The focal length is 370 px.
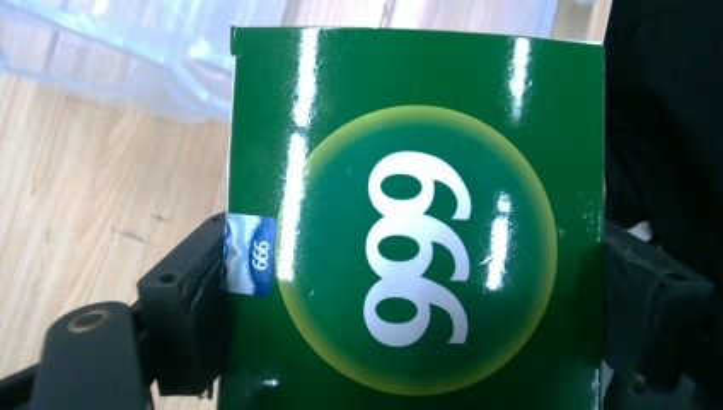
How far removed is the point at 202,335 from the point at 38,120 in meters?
0.361

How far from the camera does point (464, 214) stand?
2.86 inches

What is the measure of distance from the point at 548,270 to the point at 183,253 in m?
0.072

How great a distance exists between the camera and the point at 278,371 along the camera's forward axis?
75mm

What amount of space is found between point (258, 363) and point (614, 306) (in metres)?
0.071

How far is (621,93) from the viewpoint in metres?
0.299

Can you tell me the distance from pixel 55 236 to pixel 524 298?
0.369m

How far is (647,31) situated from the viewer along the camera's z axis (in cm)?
27.9

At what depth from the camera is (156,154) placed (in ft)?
0.982

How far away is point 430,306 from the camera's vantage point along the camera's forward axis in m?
0.073

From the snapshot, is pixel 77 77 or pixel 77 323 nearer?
pixel 77 323

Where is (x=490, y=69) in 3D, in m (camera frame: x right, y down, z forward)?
(0.025, -0.027, 0.072)

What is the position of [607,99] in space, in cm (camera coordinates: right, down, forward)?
(21.1, -9.0, 31.5)

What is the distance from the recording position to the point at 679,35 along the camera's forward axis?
10.54 inches

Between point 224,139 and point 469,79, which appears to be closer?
point 469,79

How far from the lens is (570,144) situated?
0.073 m

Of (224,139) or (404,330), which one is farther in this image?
(224,139)
